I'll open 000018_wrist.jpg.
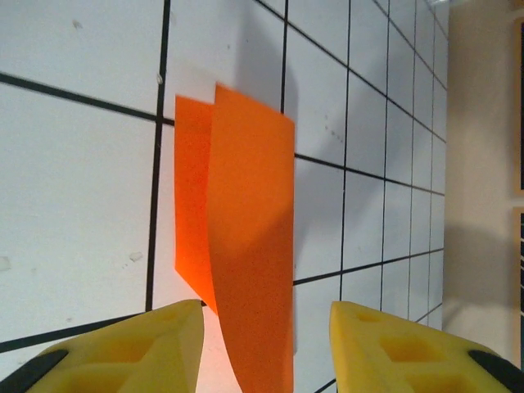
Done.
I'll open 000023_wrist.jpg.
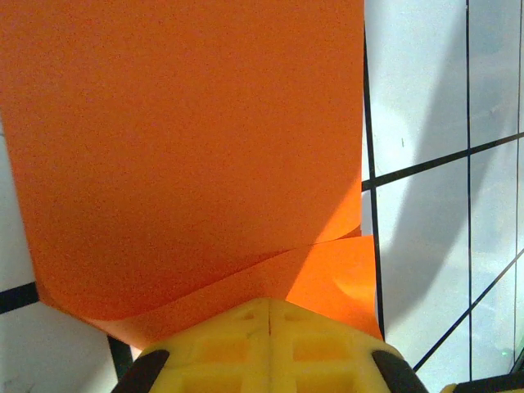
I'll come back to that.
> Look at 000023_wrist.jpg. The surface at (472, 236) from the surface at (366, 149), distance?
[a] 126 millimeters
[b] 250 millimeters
[a]
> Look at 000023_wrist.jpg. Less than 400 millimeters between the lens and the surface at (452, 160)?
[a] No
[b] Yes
[b]
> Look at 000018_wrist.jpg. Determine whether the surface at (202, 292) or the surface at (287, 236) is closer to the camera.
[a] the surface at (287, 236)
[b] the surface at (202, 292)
[b]
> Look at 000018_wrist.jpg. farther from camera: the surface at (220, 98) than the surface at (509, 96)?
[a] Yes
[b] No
[b]
